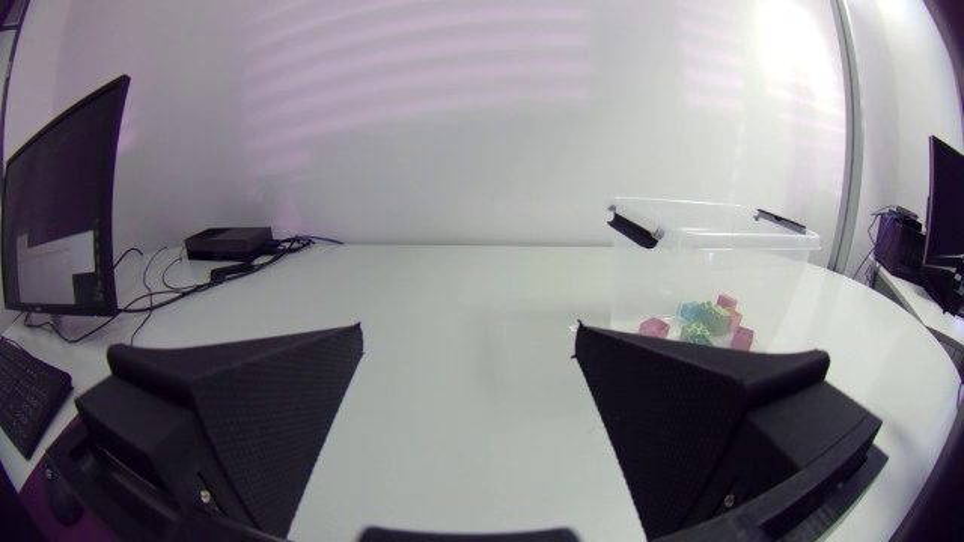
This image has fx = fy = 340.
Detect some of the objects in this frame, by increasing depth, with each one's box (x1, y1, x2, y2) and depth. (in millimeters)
clear plastic storage box: [610, 197, 819, 351], 287 mm
teal block: [679, 301, 700, 321], 309 mm
pink block: [731, 327, 753, 351], 318 mm
pink block: [639, 318, 670, 339], 332 mm
black cable: [122, 236, 313, 313], 781 mm

